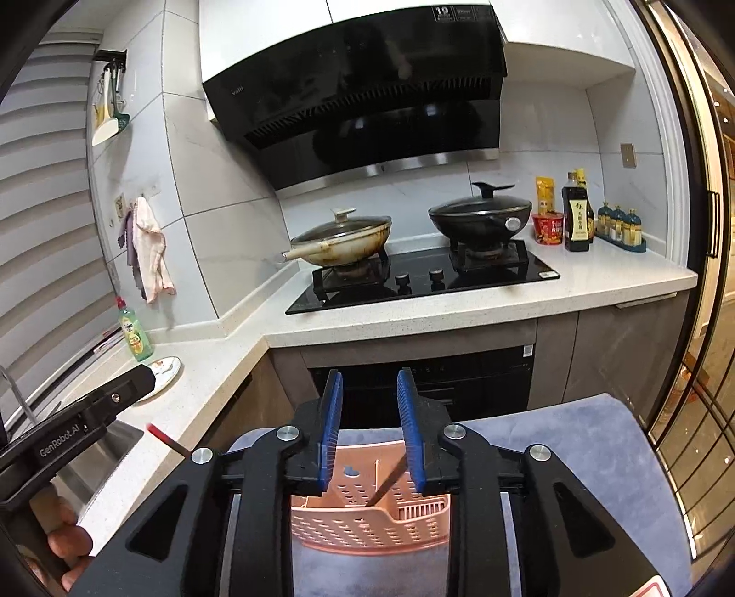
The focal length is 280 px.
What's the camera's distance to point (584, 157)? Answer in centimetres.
Around 82.1 cm.
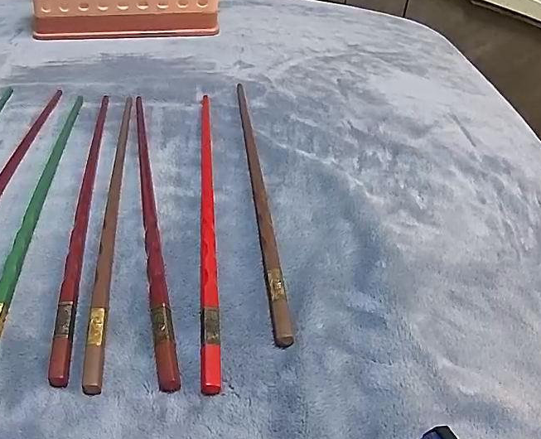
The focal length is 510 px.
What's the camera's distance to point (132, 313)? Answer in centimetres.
Around 21.4 cm.
